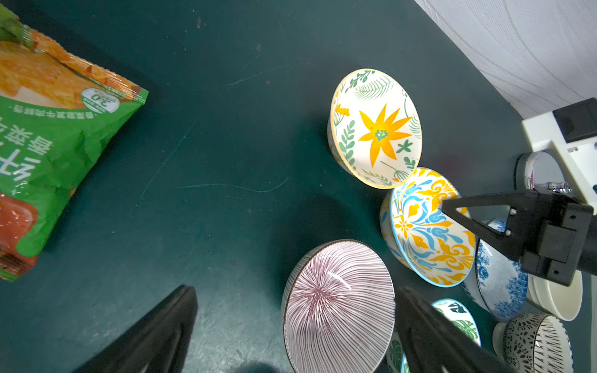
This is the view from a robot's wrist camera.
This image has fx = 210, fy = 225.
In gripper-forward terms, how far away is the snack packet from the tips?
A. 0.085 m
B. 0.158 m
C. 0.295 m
A

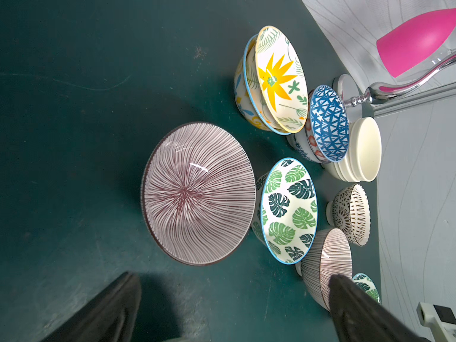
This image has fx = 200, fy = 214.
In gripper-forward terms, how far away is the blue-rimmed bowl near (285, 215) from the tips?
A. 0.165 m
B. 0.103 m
A

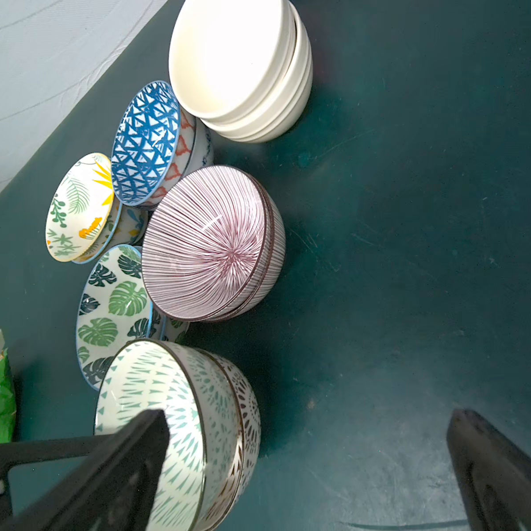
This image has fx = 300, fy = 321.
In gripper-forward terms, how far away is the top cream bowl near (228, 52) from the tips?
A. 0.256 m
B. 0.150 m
A

